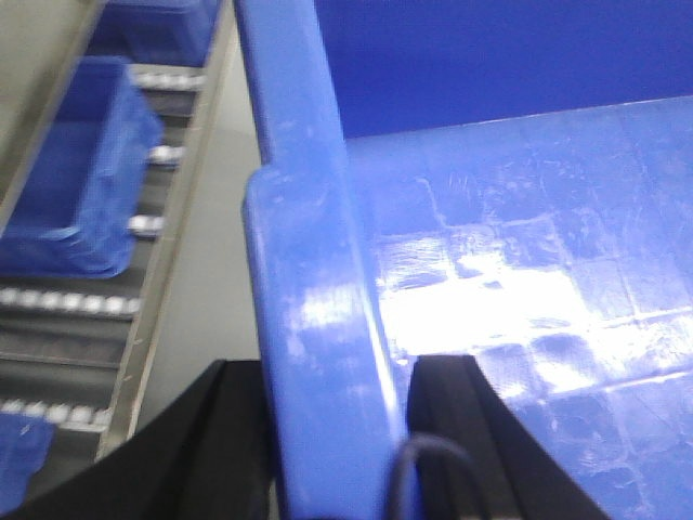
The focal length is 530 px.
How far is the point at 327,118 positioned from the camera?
96mm

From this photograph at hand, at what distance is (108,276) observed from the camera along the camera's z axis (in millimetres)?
882

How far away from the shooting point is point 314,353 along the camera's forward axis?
0.309 ft

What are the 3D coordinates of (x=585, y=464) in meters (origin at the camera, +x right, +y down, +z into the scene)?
(0.120, 0.109, 0.258)

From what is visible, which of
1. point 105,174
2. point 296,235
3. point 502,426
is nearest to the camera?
point 502,426

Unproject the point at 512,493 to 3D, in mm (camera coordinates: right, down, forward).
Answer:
(23, 33, 70)

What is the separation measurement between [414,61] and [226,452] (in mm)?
227

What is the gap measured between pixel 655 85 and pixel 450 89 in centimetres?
13.8

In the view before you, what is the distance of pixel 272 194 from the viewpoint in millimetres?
112

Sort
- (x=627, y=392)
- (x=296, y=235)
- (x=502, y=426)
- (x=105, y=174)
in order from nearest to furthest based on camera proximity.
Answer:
(x=502, y=426) → (x=296, y=235) → (x=627, y=392) → (x=105, y=174)

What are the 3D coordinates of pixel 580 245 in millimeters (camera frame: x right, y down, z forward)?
(129, 4, 281)

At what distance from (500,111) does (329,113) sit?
216 millimetres

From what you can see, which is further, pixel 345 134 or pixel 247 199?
pixel 345 134

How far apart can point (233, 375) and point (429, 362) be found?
0.120 feet

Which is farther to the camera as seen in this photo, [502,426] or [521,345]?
[521,345]

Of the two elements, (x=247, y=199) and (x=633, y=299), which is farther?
(x=633, y=299)

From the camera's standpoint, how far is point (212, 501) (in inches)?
2.86

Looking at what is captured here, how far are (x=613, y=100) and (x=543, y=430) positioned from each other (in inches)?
7.52

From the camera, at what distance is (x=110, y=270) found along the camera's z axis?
34.62 inches

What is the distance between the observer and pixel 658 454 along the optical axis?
0.893 ft

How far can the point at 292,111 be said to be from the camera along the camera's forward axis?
9.7cm

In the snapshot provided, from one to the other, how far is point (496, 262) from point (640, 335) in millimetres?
88

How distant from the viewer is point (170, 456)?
0.077 metres
